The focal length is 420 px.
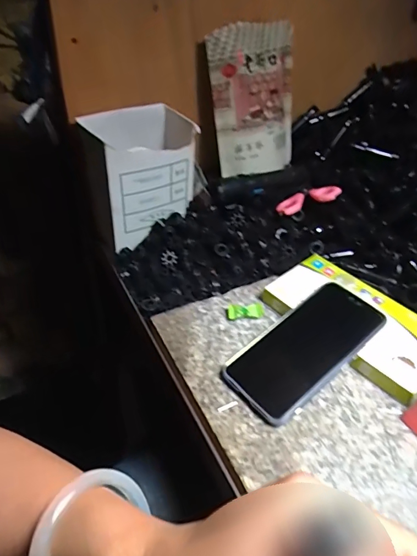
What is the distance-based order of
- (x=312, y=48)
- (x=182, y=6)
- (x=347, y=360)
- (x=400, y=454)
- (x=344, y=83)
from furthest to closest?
1. (x=344, y=83)
2. (x=312, y=48)
3. (x=182, y=6)
4. (x=347, y=360)
5. (x=400, y=454)

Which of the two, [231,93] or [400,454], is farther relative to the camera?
[231,93]

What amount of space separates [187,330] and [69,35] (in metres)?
0.331

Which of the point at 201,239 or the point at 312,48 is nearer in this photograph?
the point at 201,239

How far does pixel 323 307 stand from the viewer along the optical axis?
0.428 meters

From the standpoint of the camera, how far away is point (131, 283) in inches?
20.20

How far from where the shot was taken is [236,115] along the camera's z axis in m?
0.561

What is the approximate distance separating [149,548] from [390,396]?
281 mm

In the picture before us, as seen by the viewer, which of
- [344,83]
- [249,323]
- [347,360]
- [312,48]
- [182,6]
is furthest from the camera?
[344,83]

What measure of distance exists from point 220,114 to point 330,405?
1.265 ft

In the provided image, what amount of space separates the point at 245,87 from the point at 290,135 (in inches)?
5.05

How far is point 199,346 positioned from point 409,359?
198mm

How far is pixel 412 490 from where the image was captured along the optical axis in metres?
0.322

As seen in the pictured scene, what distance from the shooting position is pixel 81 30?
0.428 m

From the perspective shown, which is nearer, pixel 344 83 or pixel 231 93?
pixel 231 93

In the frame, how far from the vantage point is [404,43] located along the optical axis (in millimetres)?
716

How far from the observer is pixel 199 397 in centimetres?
38.0

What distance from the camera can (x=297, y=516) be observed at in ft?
0.503

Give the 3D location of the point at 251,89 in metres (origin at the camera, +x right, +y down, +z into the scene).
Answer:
(0.056, -0.246, 0.552)

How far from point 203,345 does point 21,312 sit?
3.019 ft

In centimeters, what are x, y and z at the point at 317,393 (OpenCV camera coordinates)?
(9.9, 10.5, 38.3)

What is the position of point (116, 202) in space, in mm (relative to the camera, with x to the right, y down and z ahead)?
(-111, -90, 509)

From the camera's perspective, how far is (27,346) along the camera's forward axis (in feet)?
4.139
